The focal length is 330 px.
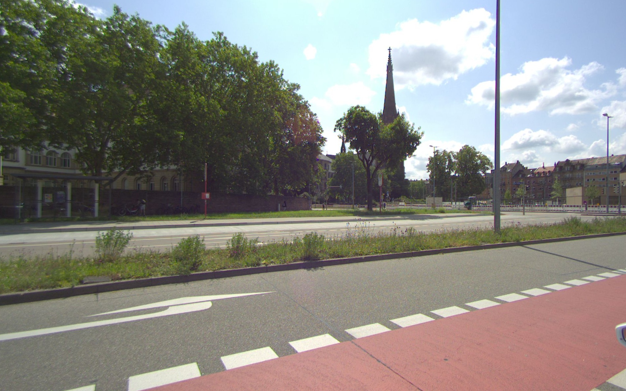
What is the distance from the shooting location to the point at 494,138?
12.0 metres

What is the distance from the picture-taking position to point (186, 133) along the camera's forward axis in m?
31.9

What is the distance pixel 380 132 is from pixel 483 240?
21.8 metres

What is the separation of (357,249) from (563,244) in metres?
7.43

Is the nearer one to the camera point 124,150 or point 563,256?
point 563,256

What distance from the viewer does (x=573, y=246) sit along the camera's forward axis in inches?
394

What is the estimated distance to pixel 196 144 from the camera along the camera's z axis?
96.9 ft

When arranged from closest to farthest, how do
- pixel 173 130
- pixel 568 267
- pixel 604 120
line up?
pixel 568 267 → pixel 173 130 → pixel 604 120

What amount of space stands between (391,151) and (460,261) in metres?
27.5

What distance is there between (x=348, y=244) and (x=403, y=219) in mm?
16465

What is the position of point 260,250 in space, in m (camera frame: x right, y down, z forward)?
(-1.23, 1.24, 7.57)

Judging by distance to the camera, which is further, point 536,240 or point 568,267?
point 536,240

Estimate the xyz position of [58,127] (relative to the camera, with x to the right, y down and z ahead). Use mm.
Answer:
(-18573, -4807, 24007)

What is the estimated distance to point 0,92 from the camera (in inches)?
693

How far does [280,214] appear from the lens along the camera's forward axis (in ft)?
79.0

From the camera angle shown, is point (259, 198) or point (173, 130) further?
point (259, 198)

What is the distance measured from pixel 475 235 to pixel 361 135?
23869mm

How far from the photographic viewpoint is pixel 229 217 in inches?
842

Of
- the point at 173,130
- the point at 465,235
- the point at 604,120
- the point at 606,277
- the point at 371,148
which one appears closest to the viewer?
the point at 606,277

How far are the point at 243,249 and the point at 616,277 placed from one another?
7487 mm

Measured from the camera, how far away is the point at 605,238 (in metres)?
12.1

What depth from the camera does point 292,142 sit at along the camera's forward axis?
45.8 meters

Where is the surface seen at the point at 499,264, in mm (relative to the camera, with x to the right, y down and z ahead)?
(4164, 1480, 7217)
